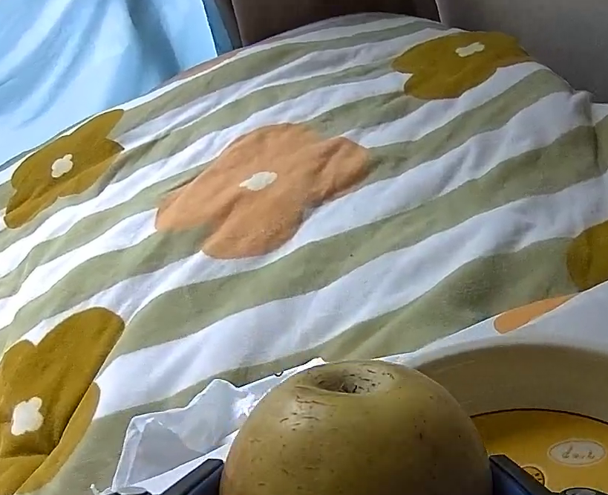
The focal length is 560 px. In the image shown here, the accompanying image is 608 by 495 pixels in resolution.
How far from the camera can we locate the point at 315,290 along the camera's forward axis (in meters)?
0.57

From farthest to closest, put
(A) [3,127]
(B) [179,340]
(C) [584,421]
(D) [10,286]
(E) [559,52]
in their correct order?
(A) [3,127]
(E) [559,52]
(D) [10,286]
(B) [179,340]
(C) [584,421]

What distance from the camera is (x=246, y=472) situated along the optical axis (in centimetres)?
11.1

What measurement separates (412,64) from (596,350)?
0.78 metres

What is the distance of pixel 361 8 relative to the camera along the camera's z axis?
1282mm

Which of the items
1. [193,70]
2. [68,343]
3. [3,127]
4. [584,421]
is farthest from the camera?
[3,127]

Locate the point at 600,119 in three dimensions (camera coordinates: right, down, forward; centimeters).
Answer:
(36.6, -17.6, 61.8)

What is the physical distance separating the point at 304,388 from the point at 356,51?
0.95 m

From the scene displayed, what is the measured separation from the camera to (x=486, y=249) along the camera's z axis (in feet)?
1.71

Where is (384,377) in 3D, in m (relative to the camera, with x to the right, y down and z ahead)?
(0.019, 0.030, 0.125)

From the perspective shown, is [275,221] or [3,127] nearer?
[275,221]

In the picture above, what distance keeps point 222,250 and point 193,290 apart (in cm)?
6.7

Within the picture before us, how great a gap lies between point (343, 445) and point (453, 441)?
0.03 metres

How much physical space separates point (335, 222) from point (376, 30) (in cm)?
60.2

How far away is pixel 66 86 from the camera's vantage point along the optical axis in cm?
129.3

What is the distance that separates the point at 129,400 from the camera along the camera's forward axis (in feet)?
1.65

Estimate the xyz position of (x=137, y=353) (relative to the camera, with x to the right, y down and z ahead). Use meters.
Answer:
(-0.176, 0.106, 0.555)

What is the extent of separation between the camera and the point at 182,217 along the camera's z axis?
2.373 feet

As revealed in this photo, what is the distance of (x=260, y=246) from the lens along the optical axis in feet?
2.10

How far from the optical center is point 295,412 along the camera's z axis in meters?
0.11

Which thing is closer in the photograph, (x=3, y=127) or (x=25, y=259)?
(x=25, y=259)

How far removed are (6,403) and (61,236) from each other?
0.974 ft
